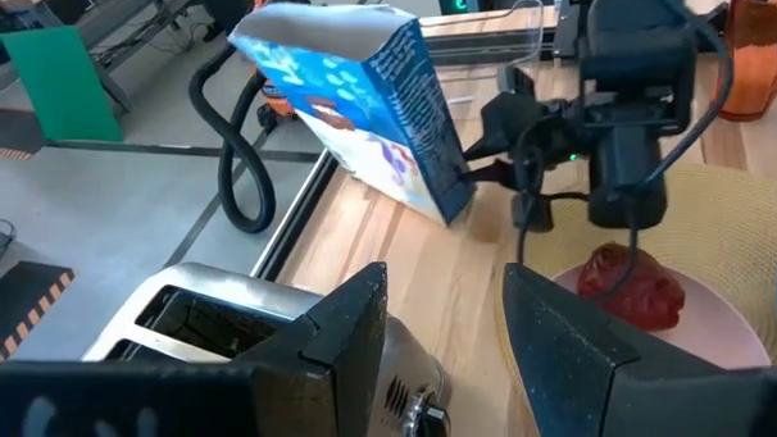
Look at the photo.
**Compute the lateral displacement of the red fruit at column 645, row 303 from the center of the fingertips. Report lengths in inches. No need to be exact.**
7 inches right

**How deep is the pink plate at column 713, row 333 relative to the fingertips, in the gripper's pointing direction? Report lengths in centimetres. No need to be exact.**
21 centimetres

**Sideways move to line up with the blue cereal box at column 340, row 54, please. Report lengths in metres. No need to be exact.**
0.07 metres left

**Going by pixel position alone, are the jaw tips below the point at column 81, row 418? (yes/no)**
no

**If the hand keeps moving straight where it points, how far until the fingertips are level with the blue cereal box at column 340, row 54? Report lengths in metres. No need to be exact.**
0.28 metres

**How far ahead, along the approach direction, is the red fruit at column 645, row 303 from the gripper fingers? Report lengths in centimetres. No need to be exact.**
20 centimetres

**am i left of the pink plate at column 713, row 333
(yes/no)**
yes

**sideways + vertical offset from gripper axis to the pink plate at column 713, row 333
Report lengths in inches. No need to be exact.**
10 inches right, 7 inches down

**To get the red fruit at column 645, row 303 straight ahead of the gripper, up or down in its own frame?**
down

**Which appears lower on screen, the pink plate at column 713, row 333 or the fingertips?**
the pink plate at column 713, row 333

